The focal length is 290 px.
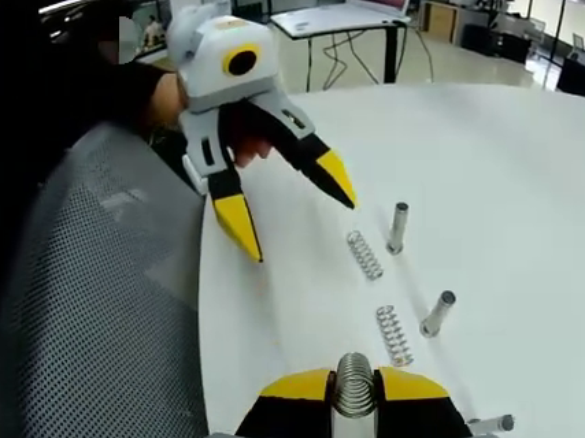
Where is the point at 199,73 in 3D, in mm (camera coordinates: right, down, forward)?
(-69, -103, 180)

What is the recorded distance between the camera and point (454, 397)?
0.164 meters

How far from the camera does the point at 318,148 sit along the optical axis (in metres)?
0.233

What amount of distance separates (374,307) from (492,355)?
114 mm

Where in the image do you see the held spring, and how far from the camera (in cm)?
(352, 386), 10.3 cm

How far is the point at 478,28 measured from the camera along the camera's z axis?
312.9 cm

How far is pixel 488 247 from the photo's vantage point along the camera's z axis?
25.4cm

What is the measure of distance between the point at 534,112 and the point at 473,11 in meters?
4.540

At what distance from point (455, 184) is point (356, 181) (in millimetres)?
129

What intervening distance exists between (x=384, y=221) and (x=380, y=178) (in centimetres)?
7.5

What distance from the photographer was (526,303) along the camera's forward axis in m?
0.200

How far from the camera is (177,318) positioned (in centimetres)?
26.7

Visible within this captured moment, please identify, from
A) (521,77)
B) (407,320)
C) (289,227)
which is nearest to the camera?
(407,320)

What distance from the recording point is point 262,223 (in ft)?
1.080

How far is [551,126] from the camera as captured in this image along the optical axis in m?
0.418

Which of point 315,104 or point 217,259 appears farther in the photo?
point 315,104

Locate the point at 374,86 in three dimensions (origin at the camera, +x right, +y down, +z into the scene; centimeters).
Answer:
(16.8, -29.5, 57.4)

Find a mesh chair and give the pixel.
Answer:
(102, 333)
